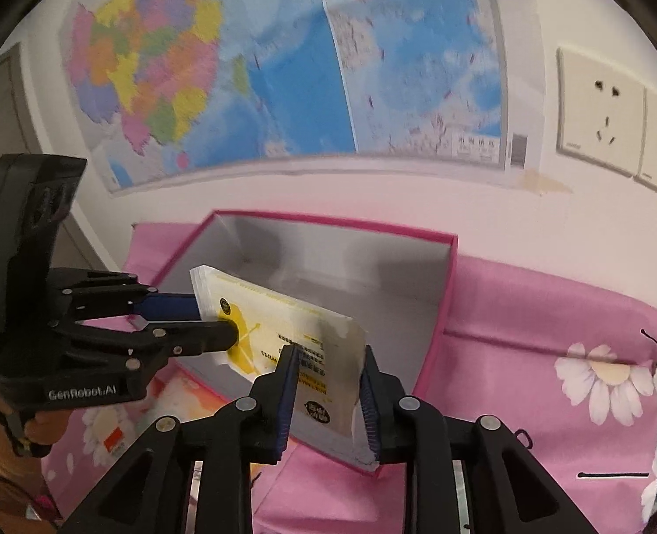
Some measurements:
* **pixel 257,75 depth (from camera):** 8.2 in
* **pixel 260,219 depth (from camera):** 11.3 in
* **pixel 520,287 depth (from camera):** 8.3 in
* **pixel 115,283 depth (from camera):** 5.7 in
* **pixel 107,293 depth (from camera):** 5.0 in
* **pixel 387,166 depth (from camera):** 9.0 in
